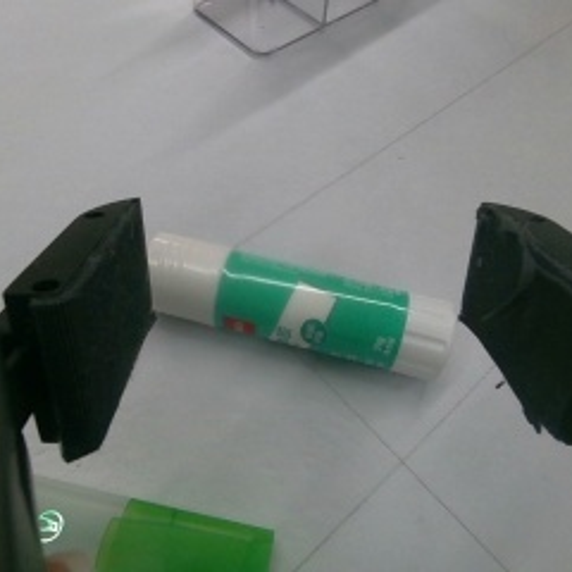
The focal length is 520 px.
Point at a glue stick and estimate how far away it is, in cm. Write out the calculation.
Position in the image: (370, 325)
Endpoints: (287, 342), (305, 270)
Span in the image = sqrt((305 - 287)**2 + (342 - 270)**2) = 74 px
Actual span ~ 2.2 cm
Depth = focal length * actual span / span in the image = 520 * 2.2 / 74 = 15.5 cm
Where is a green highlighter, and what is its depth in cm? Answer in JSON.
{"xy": [146, 537], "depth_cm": 12.7}
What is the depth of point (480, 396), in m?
0.164
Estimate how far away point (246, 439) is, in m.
0.155
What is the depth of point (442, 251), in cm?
19.4
